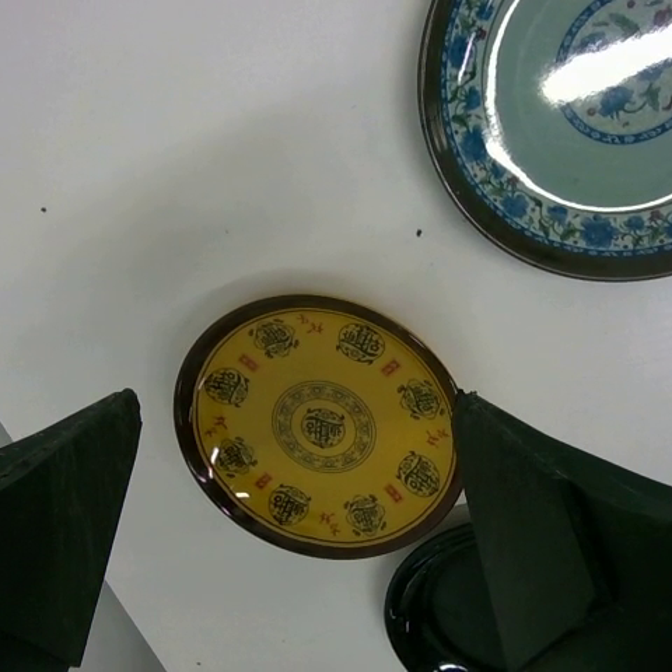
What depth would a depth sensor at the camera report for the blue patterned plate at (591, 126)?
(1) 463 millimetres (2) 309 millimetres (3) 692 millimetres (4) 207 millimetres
(4) 207 millimetres
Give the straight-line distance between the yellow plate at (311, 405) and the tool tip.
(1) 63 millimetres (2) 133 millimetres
(2) 133 millimetres
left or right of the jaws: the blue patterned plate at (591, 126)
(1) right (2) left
(1) right
